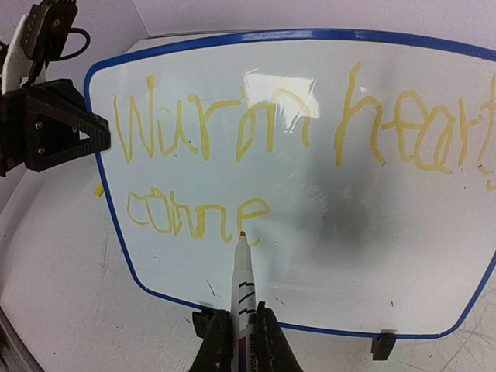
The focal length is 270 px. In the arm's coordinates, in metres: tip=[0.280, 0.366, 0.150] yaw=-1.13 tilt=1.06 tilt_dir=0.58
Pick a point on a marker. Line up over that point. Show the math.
Marker: pixel (243, 301)
Going straight down, the gripper lands at: (284, 331)
Error right in the picture ~ 0.000 m
Error up in the picture ~ 0.007 m
Picture right, in the arm's axes = (cos(yaw), sin(yaw)) = (cos(-1.13), sin(-1.13)) = (0.427, -0.904)
Picture up, in the arm's axes = (-sin(yaw), cos(yaw)) = (0.904, 0.427)
Move = error right * picture right + error up * picture up = 0.000 * (0.427, -0.904) + 0.007 * (0.904, 0.427) = (0.006, 0.003) m
Goal = tip + move = (0.280, 0.366) + (0.006, 0.003) = (0.286, 0.369) m
Length of the move = sqrt(0.006**2 + 0.003**2) = 0.007 m
Already lined up (within 0.02 m)? 0.007 < 0.02, so yes
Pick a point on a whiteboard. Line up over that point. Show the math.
Whiteboard: pixel (326, 143)
Going straight down, the gripper lands at: (284, 331)
Error right in the picture ~ 0.042 m
Error up in the picture ~ 0.082 m
Picture right, in the arm's axes = (cos(yaw), sin(yaw)) = (cos(-1.13), sin(-1.13)) = (0.427, -0.904)
Picture up, in the arm's axes = (-sin(yaw), cos(yaw)) = (0.904, 0.427)
Move = error right * picture right + error up * picture up = 0.042 * (0.427, -0.904) + 0.082 * (0.904, 0.427) = (0.092, -0.003) m
Goal = tip + move = (0.280, 0.366) + (0.092, -0.003) = (0.372, 0.363) m
Length of the move = sqrt(0.092**2 + (-0.003)**2) = 0.092 m
Already lined up (within 0.02 m)? 0.092 >= 0.02, so no
